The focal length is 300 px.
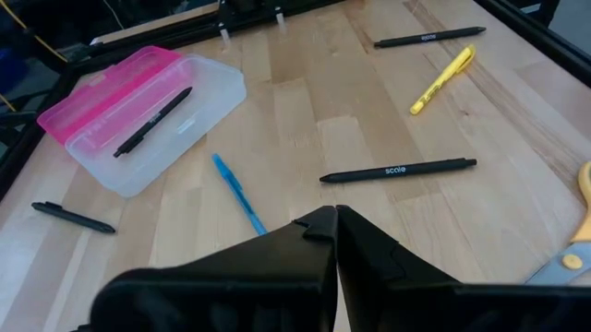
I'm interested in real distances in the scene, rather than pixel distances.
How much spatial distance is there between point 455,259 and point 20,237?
1.494 feet

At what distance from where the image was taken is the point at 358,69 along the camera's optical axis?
1.333 ft

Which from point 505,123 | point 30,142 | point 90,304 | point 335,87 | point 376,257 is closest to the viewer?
point 376,257

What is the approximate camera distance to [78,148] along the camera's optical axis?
0.378 meters

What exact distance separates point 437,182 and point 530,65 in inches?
8.08

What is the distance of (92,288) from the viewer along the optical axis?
277 mm

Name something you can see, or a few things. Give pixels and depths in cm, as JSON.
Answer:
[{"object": "blue pen", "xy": [238, 194], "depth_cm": 31.1}]

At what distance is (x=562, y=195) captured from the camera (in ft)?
0.804

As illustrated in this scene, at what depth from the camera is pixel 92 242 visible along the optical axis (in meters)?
0.316

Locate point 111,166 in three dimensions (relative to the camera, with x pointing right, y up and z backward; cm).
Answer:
(-23.9, 0.3, -37.9)

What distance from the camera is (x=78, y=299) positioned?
0.891 ft

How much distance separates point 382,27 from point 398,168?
11.12 inches

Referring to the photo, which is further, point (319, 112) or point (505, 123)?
point (319, 112)

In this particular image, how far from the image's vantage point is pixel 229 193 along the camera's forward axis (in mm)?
320

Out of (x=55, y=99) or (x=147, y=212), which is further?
(x=55, y=99)

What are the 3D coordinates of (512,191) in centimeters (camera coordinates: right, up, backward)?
(18.5, -1.9, -25.6)

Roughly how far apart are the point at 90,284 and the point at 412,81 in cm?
41.1

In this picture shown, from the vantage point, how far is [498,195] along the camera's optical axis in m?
0.257
